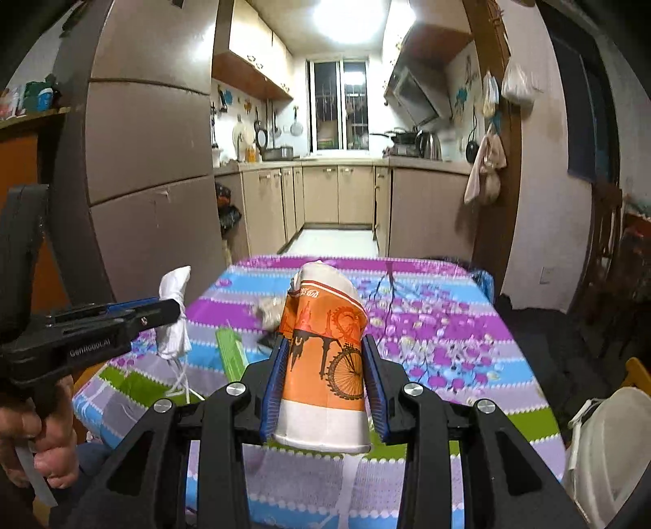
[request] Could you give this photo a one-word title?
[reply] Kitchen
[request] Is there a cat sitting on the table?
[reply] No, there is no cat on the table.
[request] The point at (158, 278) vs the point at (232, 354), which is nearer the lens?
[reply] The point at (232, 354)
[request] Estimate the camera's range to the crumpled orange paper cup at (326, 358). Roughly is fine.
[reply] Approx. 104 mm
[request] How far back from the lens is the point at (341, 101)? Roughly is fine.
[reply] Approx. 2661 mm
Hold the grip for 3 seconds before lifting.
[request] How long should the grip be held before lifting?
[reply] 3 seconds
[request] i need the depth for the point at (122, 385)
Roughly is fine.
[reply] Approx. 246 mm
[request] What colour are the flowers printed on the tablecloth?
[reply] Purple
